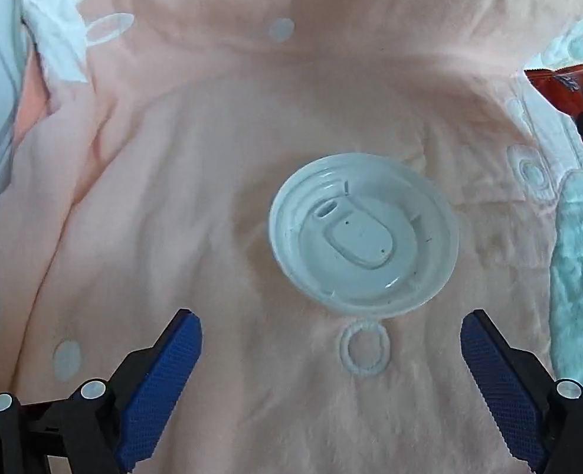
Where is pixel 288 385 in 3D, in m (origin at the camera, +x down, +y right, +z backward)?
(0.066, -0.003, -0.152)

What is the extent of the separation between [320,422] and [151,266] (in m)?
0.11

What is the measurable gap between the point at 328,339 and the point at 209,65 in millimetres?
227

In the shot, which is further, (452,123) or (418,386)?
(452,123)

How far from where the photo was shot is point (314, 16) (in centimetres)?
24.9

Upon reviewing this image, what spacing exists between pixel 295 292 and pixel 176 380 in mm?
90

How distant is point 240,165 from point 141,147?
72 mm

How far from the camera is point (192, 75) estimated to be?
0.26m

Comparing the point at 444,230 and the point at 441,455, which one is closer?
the point at 441,455

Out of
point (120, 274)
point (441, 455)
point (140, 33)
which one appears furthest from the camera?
point (140, 33)

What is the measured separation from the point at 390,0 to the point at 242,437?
0.997 ft

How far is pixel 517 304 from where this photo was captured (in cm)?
16.8

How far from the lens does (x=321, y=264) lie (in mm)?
180

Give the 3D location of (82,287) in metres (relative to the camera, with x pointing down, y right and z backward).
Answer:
(0.028, -0.113, -0.172)

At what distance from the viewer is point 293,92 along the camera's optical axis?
0.26 m

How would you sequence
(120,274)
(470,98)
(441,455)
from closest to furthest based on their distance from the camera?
1. (441,455)
2. (120,274)
3. (470,98)

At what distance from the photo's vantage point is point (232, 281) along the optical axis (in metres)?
0.18

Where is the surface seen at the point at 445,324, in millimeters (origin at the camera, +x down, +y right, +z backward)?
(44, 75, -165)

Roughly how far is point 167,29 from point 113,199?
14.5cm

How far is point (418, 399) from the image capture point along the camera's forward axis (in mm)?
147

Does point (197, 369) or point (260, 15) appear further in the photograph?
point (260, 15)

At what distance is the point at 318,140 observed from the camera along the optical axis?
22.9 centimetres

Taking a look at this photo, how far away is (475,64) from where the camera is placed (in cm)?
28.1
